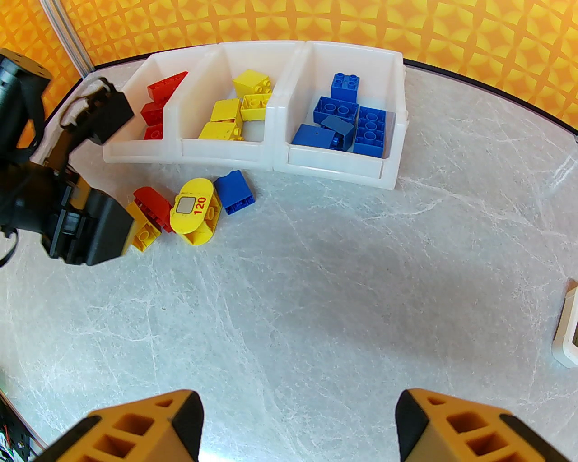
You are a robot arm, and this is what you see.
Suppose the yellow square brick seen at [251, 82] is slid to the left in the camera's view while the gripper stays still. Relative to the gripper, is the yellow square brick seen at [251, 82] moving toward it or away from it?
away from it
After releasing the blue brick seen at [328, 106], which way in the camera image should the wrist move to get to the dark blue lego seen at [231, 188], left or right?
left
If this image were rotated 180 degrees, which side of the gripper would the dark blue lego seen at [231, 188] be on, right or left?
right
